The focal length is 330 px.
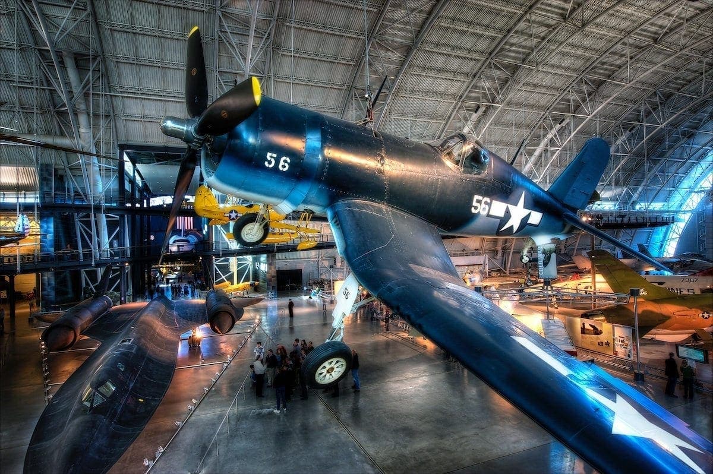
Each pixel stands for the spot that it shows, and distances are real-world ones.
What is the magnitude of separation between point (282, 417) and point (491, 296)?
964 cm

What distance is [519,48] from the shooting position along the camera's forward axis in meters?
21.8

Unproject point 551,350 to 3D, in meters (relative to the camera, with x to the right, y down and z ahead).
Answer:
(1.85, 1.08, 3.18)

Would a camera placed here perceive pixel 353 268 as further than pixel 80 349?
No

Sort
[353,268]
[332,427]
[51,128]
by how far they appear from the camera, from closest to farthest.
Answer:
[353,268] → [332,427] → [51,128]

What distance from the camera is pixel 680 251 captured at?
43.7 meters

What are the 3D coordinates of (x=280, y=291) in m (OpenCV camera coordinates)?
(-6.99, 5.03, 30.58)

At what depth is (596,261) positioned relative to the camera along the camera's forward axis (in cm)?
1409

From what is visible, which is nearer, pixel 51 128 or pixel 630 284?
pixel 630 284

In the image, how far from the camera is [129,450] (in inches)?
263

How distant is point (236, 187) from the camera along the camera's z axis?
4.98 meters

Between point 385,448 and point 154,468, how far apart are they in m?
4.32

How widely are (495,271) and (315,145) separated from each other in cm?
3617

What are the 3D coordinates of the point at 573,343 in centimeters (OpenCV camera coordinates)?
(815, 398, 1255)

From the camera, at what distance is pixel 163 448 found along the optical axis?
5629 millimetres

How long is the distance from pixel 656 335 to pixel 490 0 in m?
18.2

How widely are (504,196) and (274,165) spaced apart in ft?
15.4

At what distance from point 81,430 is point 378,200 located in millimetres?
6000

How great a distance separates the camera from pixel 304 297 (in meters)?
26.4

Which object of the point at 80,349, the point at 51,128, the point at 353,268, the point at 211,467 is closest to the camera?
the point at 353,268

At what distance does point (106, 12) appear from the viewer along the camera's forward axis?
16312 millimetres

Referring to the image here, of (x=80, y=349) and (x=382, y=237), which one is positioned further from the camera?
(x=80, y=349)

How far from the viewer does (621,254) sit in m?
40.4
